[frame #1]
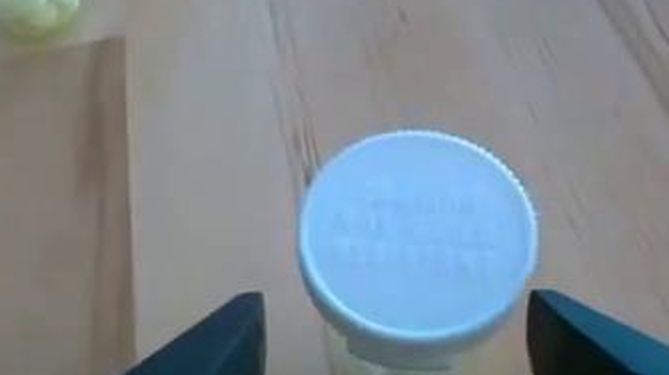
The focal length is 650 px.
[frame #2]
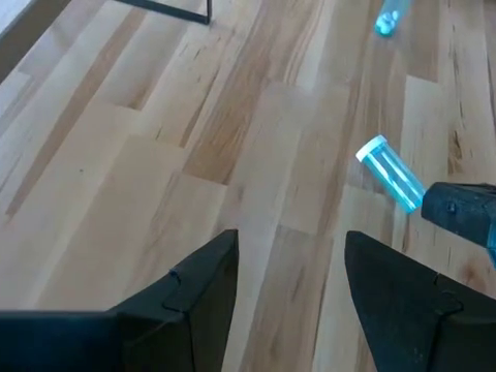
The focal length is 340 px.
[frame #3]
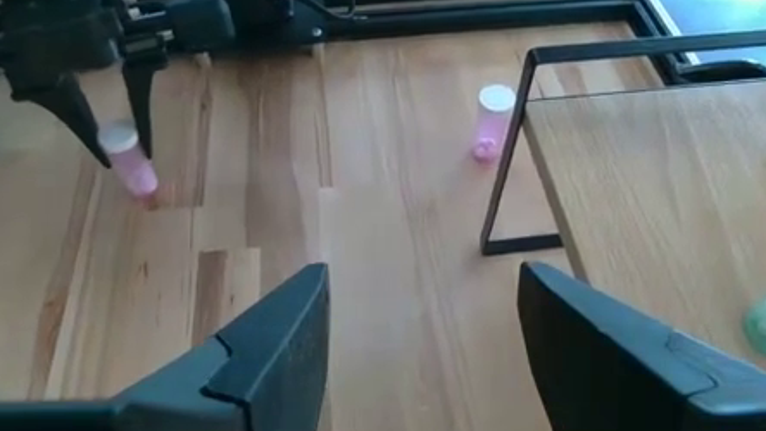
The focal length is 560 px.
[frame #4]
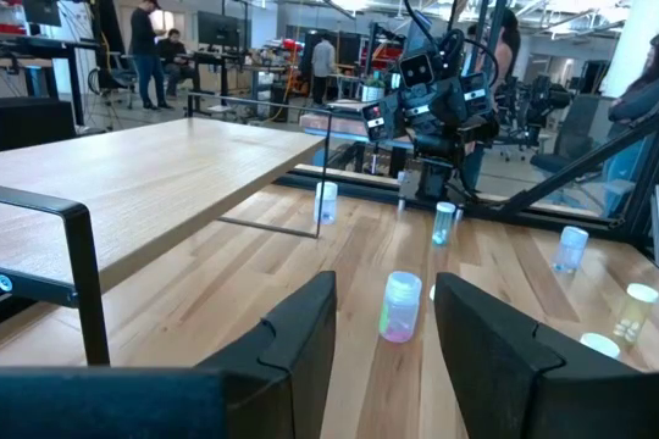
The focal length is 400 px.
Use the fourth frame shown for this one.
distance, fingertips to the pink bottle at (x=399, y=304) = 25.8 centimetres.
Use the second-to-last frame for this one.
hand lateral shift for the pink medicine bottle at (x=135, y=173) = 19.0 centimetres left.
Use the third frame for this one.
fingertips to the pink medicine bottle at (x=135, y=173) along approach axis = 28.8 centimetres.
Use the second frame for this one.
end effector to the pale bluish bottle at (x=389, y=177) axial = 15.7 centimetres.
